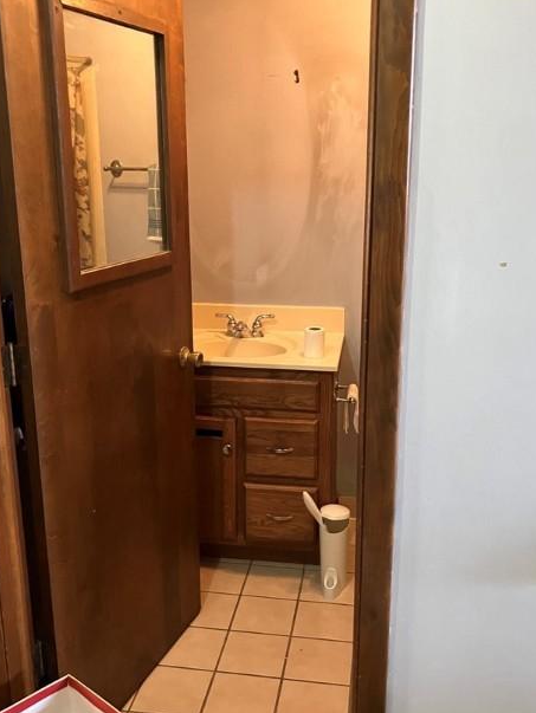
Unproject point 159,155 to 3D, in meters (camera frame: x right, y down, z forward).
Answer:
(-0.30, -0.54, 1.99)

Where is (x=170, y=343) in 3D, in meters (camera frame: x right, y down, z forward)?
(-0.28, -0.04, 2.11)

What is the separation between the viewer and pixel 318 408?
2.58 m

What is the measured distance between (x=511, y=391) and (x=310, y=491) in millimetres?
1547

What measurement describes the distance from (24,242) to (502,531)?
105cm

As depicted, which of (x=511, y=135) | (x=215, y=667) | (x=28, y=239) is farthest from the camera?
(x=215, y=667)

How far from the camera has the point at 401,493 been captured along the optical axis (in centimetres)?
126

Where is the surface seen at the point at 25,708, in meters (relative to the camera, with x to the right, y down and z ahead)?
(-0.52, 0.76, 1.58)

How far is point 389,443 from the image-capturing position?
1.23 meters

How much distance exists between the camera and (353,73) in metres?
2.77

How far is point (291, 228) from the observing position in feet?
9.71

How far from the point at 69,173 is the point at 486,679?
1.30 m

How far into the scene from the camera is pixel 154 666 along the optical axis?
220 cm

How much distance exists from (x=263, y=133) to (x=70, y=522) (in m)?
1.79

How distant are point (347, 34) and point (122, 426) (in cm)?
175

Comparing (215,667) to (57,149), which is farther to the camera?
(215,667)

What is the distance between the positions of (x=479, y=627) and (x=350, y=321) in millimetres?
1817

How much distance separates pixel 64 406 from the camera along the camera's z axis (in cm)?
165

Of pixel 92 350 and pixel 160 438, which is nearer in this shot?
pixel 92 350

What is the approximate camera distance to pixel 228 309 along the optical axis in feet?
10.1

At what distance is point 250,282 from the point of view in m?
3.04

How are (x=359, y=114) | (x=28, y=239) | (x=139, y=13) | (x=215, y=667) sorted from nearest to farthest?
(x=28, y=239) → (x=139, y=13) → (x=215, y=667) → (x=359, y=114)

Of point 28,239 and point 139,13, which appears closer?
point 28,239
